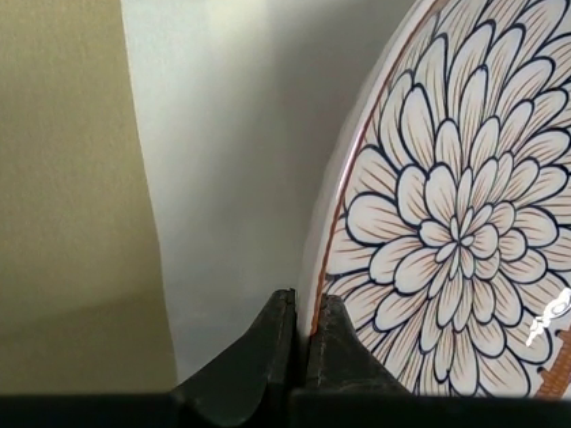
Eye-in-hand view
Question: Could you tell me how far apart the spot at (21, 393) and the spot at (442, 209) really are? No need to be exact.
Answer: 14 cm

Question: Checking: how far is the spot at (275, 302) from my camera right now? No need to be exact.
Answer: 13 cm

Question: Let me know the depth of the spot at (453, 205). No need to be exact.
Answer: 19 cm

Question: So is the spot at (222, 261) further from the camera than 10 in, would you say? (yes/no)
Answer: no

